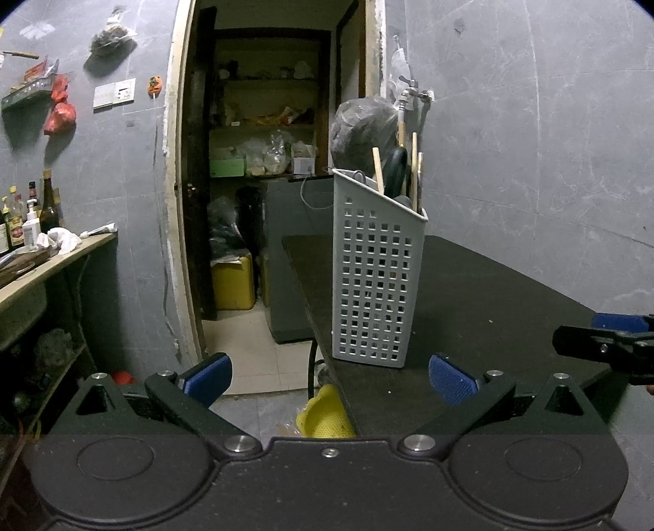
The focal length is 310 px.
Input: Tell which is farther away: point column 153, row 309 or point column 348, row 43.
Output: point column 348, row 43
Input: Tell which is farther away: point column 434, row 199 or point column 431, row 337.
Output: point column 434, row 199
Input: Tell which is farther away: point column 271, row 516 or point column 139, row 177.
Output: point column 139, row 177
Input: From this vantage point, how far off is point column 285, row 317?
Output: approx. 62.5 inches
